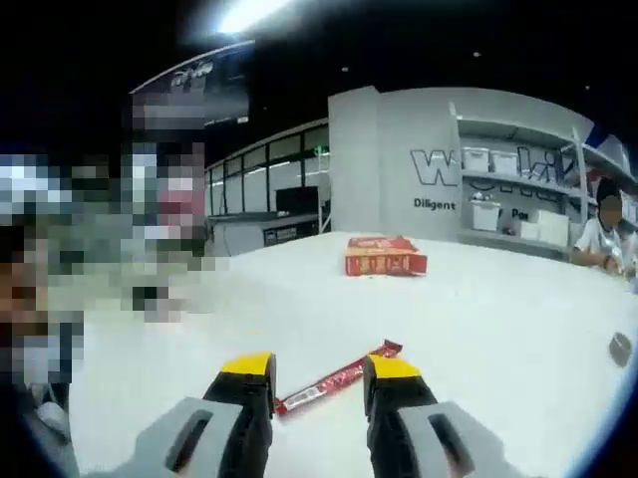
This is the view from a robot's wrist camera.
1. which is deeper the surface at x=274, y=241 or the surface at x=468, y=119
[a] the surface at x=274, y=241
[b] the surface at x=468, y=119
[a]
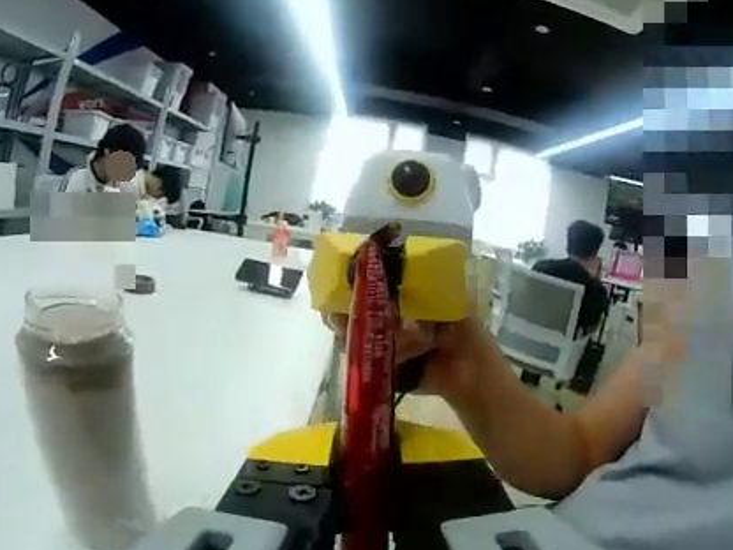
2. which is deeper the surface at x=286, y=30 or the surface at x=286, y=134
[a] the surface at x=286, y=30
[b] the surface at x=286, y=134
[b]
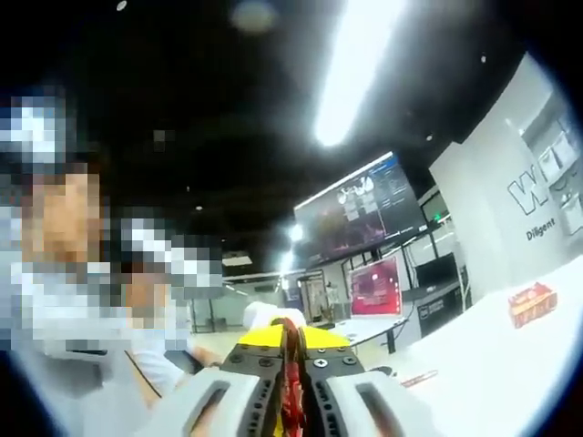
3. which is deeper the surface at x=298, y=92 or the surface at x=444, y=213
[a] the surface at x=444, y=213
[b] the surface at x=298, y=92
[a]
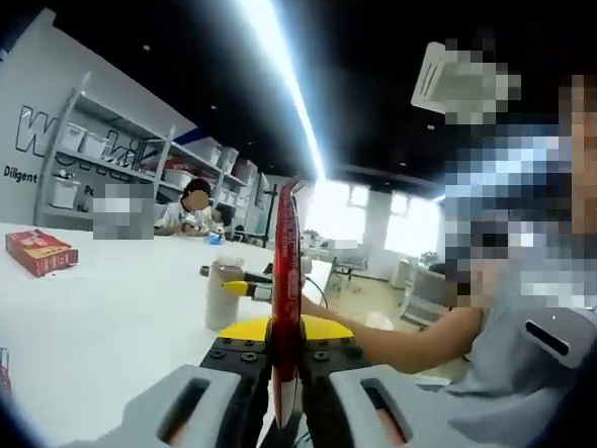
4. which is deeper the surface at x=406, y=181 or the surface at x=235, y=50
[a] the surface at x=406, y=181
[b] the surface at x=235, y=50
[a]
